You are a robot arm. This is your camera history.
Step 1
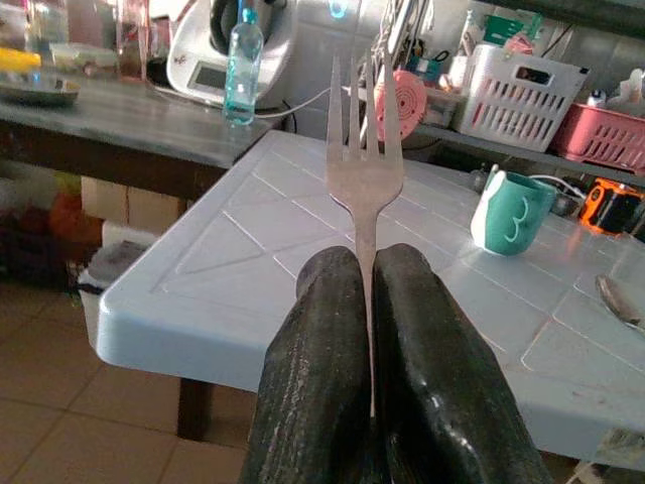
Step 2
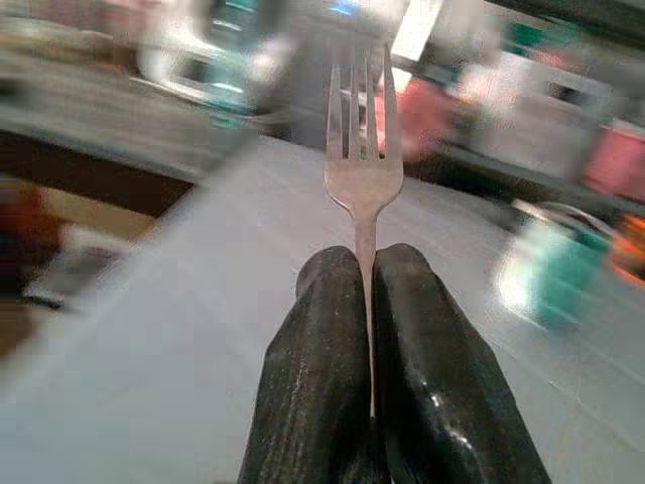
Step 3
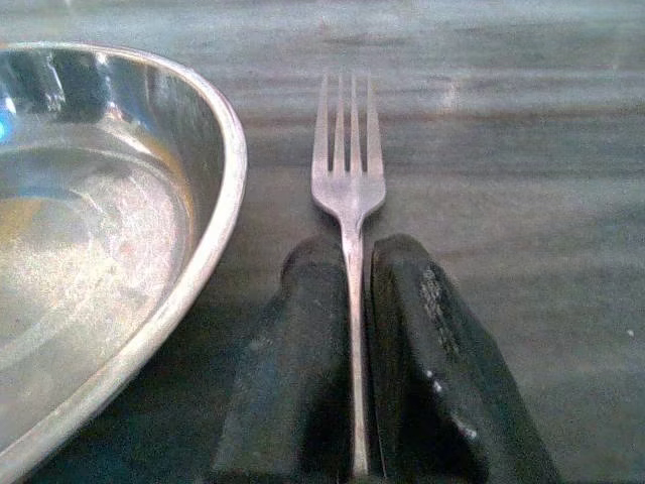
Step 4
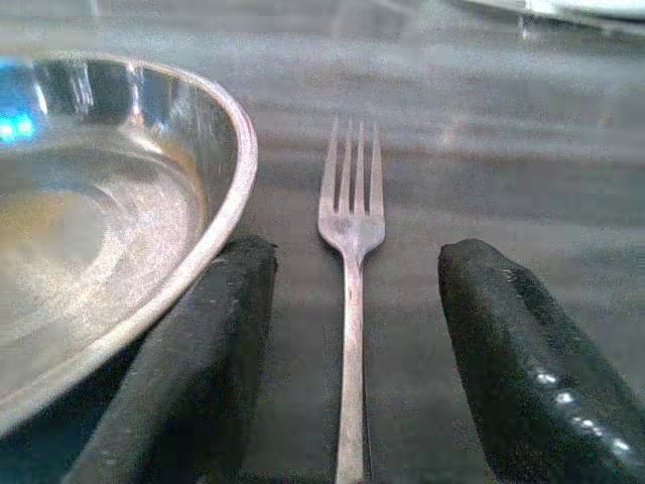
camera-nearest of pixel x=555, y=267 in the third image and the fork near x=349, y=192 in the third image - Pixel x=555, y=267 in the third image.
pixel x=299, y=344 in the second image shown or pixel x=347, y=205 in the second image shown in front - Pixel x=299, y=344 in the second image shown.
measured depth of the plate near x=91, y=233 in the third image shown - 5 inches.
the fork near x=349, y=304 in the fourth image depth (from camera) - 4 inches.
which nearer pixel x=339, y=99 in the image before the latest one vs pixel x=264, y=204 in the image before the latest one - Pixel x=264, y=204 in the image before the latest one.
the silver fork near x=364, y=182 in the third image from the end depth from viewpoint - 5 inches.
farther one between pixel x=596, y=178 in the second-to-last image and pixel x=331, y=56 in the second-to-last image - Pixel x=331, y=56 in the second-to-last image.
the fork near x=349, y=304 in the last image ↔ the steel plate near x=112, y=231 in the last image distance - 3 inches.
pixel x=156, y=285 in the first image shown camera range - 12 inches.
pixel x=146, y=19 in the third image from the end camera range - 40 inches.
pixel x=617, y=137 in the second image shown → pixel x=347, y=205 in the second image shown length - 37 inches.
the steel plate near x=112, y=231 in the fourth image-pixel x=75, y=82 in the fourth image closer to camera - The steel plate near x=112, y=231 in the fourth image.
